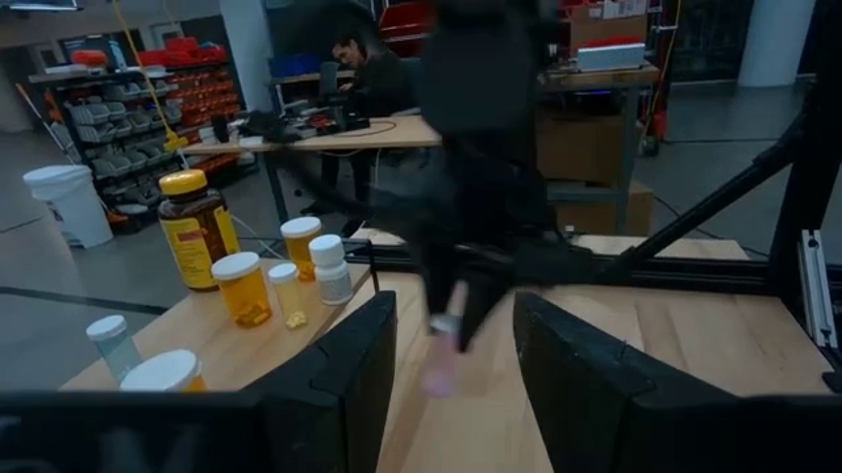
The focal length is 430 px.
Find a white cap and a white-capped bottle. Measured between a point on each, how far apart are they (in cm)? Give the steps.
White cap: pixel (165, 373), depth ≈ 27.4 cm
White-capped bottle: pixel (325, 247), depth ≈ 43.3 cm
Gap across the image ≈ 10.5 cm
Depth gap = 43.3 - 27.4 = 15.9 cm
Straight-line distance = √(gap across the image² + depth gap²) = √(10.5² + 15.9²) = 19.1 cm
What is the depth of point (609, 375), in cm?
6.5
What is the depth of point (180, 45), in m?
4.344
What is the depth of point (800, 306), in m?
0.591
